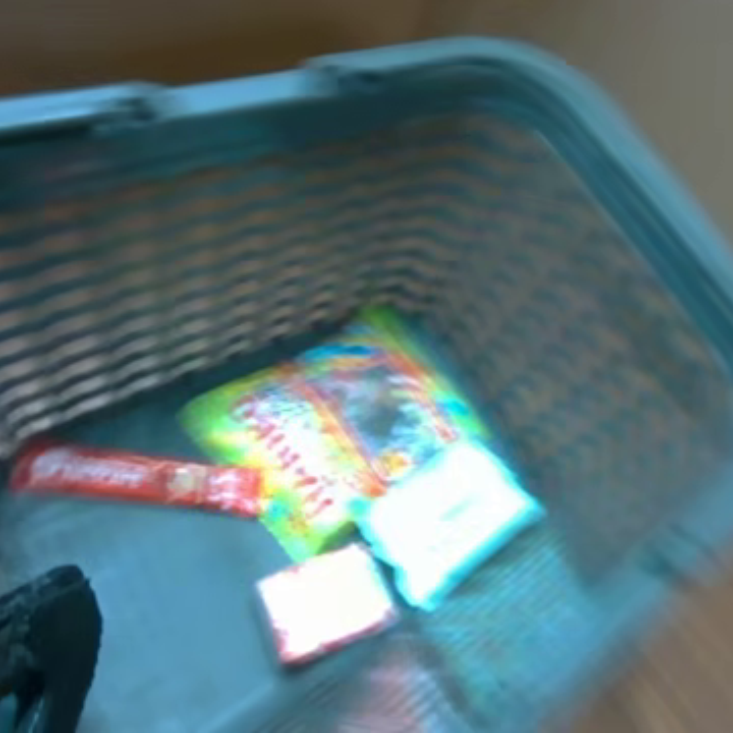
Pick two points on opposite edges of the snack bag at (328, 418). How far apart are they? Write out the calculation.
Physical size ≈ 12.0 cm
Edges: (290, 364), (382, 494)
Apparent size = sqrt((382 - 290)^2 + (494 - 364)^2) = 159 px
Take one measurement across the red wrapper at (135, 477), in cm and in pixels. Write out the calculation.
Physical size ≈ 15.4 cm
Edges: (14, 464), (259, 492)
Apparent size = sqrt((259 - 14)^2 + (492 - 464)^2) = 247 px
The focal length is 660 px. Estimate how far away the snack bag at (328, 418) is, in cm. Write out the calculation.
Distance from the camera = focal length * physical size / apparent size = 660 * 12.0 / 159 = 49.8 cm
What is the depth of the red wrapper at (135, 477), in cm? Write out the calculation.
Distance from the camera = focal length * physical size / apparent size = 660 * 15.4 / 247 = 41.1 cm
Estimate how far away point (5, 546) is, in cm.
39.8
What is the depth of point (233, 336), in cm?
46.6
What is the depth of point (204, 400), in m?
0.48
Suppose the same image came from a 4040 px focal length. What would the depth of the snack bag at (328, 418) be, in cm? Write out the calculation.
Distance from the camera = focal length * physical size / apparent size = 4040 * 12.0 / 159 = 304.9 cm
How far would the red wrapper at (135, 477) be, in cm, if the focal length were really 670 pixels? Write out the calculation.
Distance from the camera = focal length * physical size / apparent size = 670 * 15.4 / 247 = 41.8 cm
